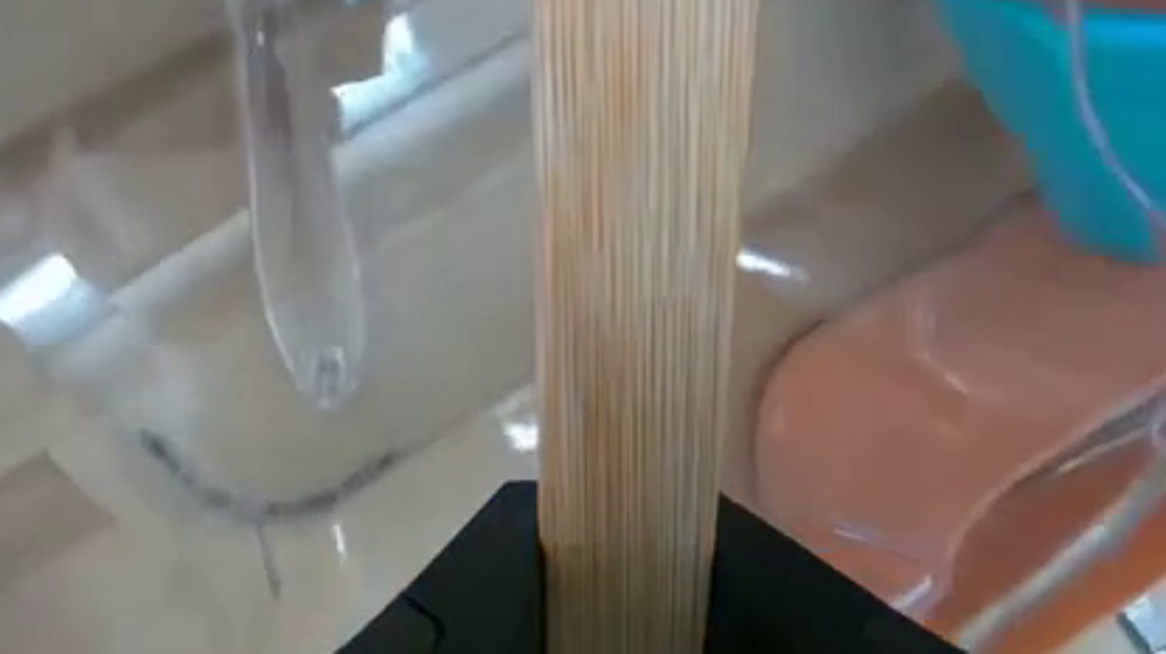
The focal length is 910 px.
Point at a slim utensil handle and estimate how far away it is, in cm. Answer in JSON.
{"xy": [644, 273], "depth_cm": 7.3}
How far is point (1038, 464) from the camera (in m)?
0.17
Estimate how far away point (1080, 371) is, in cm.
18.7
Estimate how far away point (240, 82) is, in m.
0.16
